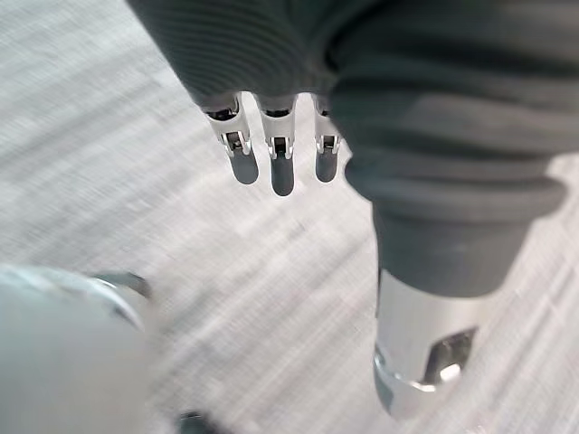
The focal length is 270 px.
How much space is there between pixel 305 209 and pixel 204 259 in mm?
223

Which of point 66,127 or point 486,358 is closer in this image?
point 66,127

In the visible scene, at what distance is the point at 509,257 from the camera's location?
0.209 ft

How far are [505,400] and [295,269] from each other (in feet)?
2.065

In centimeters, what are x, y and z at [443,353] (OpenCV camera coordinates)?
(4.1, 3.6, 7.6)

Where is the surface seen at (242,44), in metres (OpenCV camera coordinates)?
(-0.013, -0.043, 0.065)

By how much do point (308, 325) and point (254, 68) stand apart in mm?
517

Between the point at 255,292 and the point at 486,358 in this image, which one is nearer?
the point at 255,292

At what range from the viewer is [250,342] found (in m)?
0.495

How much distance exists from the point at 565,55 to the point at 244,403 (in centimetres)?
56.6

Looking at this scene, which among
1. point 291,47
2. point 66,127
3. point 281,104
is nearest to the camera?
point 291,47

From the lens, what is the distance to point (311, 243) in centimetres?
56.4

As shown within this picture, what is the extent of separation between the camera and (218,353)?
0.475 m

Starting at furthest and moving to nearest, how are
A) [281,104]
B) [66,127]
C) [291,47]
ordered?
1. [66,127]
2. [281,104]
3. [291,47]

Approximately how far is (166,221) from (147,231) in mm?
36

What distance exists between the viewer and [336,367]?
53.5 centimetres

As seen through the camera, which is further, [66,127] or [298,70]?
[66,127]

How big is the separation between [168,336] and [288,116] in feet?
1.484

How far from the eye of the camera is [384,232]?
0.205ft

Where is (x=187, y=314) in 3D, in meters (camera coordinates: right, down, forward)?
(-0.190, 0.154, 0.471)

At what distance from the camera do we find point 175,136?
1.712 ft

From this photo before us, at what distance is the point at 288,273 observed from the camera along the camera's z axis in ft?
1.764

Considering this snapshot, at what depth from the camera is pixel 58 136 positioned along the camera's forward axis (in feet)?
1.530
